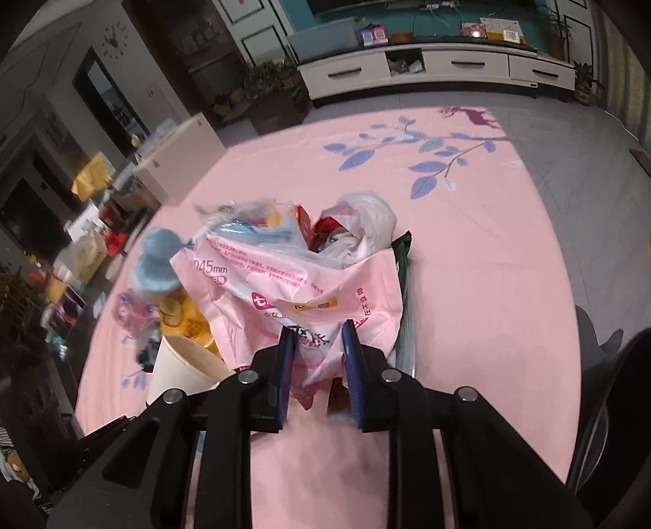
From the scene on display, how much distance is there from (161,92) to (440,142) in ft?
10.452

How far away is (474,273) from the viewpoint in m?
0.191

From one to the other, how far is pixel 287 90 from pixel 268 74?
24.7 centimetres

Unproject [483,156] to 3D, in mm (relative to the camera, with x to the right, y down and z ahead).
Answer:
(208, -142, 265)

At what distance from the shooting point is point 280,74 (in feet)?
5.071

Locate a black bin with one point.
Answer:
[613,387]

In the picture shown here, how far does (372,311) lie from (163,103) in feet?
10.948

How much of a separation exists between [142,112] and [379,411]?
373.5cm

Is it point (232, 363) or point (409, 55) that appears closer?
point (232, 363)

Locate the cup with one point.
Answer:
(179, 367)

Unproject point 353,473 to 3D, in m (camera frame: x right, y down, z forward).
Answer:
(0.021, 0.148, 0.134)

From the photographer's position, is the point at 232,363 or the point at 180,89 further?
the point at 180,89

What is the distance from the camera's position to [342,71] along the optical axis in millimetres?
1369

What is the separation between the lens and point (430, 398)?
70mm

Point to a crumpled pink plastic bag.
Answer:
(291, 285)

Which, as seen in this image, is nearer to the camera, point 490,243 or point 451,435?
point 451,435

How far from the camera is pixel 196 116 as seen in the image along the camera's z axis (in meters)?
0.457

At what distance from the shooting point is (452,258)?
0.206 metres

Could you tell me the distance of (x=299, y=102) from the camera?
155.3cm

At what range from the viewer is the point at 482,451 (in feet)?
0.141
